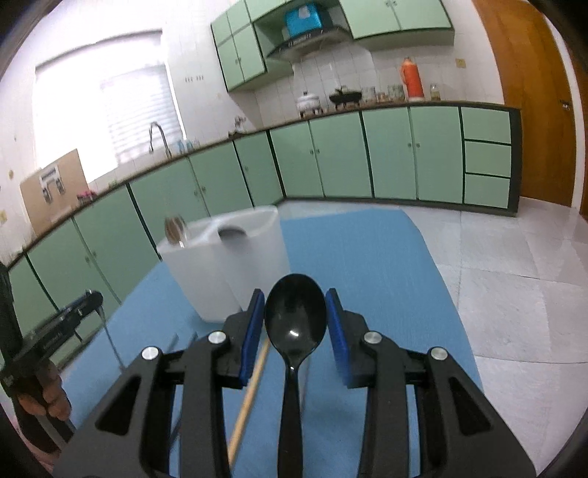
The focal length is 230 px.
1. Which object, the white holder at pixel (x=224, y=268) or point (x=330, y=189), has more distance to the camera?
point (x=330, y=189)
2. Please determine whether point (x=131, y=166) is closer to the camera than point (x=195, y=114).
Yes
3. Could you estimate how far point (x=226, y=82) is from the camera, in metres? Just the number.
1.99
